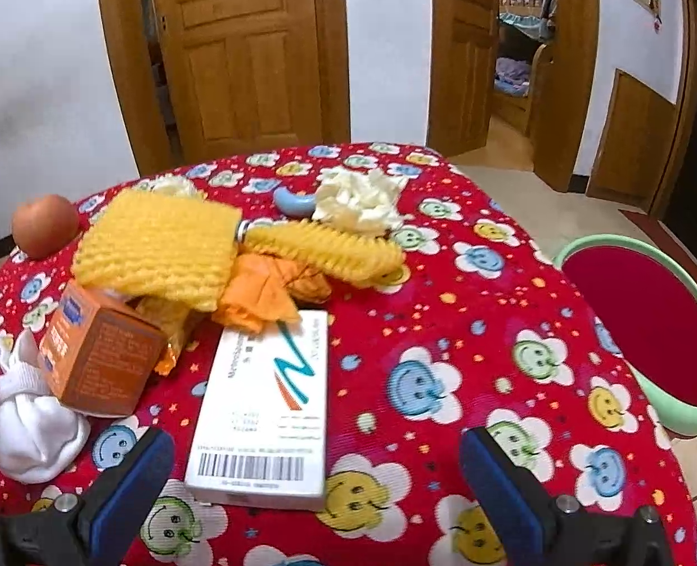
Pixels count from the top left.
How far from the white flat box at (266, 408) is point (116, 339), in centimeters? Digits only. 7.2
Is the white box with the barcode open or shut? It looks shut.
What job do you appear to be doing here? Perhaps clearing a cluttered table
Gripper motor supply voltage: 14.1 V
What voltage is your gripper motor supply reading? 14.1 V
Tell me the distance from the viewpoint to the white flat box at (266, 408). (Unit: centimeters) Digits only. 11.9
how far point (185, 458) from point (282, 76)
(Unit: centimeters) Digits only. 168.0
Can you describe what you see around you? I'm facing a table covered with a red cloth printed with smiling flowers. On it are a white medicine-style box, an orange box, a yellow knitted-looking item, crumpled paper or cloth and a round brownish object. Behind it are wooden doors and pale walls, and a green-rimmed round object with a dark red middle is off to the right.
